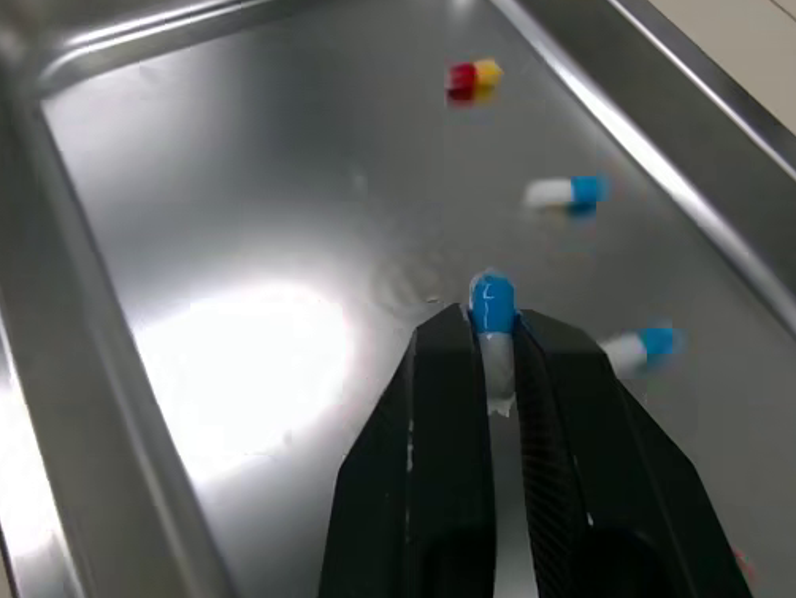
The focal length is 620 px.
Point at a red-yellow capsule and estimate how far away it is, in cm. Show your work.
Pixel: (473, 80)
Endpoints: (449, 81), (502, 71)
Apparent size = √((502 − 449)² + (81 − 71)²) = 54 px
Physical size ≈ 2.0 cm
Distance = focal length × physical size / apparent size = 620 × 2.0 / 54 = 23.0 cm
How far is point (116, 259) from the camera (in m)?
0.17
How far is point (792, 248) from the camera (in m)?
0.18
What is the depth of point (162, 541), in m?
0.13
